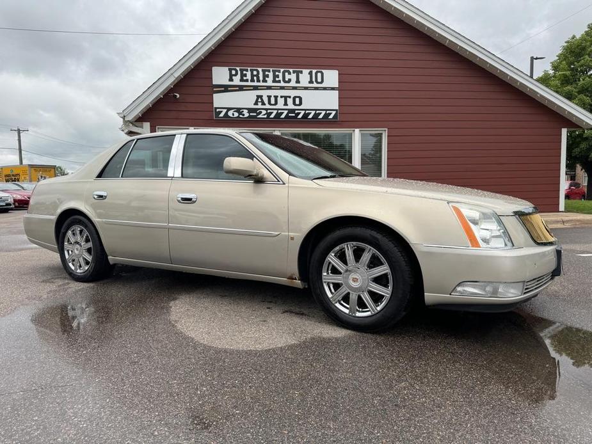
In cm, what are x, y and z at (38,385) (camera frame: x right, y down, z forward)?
(-144, 91, 227)

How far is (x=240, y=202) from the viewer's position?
3340 mm

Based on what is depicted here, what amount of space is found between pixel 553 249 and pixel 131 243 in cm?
358

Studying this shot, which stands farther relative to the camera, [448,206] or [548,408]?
[448,206]

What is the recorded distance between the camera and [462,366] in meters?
2.48

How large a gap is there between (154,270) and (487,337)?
3.83 m

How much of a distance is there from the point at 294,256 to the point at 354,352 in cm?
86

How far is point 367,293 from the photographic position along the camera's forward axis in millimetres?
2920

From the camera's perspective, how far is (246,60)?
360 inches

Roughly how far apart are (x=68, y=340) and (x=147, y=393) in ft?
3.54

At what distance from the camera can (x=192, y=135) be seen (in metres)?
3.87

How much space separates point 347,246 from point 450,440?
4.72 ft

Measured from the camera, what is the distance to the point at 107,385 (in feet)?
7.43

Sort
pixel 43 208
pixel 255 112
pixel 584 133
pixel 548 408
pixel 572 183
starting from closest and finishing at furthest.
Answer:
pixel 548 408 → pixel 43 208 → pixel 255 112 → pixel 584 133 → pixel 572 183

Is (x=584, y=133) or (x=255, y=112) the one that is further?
(x=584, y=133)

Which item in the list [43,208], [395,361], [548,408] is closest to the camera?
[548,408]

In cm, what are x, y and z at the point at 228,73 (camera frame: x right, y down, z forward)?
(-151, -332, 907)

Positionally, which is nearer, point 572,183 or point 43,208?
point 43,208

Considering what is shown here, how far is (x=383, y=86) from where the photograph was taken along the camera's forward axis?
9562 millimetres

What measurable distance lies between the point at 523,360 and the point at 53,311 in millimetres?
3645

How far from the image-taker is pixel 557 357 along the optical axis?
258 cm

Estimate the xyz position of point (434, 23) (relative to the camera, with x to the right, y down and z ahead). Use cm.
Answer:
(311, -447, 916)

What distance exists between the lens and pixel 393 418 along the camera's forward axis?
1952 mm
